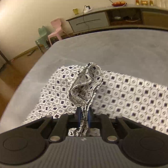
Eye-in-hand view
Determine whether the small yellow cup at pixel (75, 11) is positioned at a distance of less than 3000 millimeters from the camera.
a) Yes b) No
a
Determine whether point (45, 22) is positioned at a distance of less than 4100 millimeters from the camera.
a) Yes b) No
a
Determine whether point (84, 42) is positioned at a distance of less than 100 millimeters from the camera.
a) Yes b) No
b
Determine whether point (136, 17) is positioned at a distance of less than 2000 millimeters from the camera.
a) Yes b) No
a
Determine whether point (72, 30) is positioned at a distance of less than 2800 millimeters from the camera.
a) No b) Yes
b
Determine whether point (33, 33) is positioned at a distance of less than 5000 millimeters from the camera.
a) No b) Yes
b
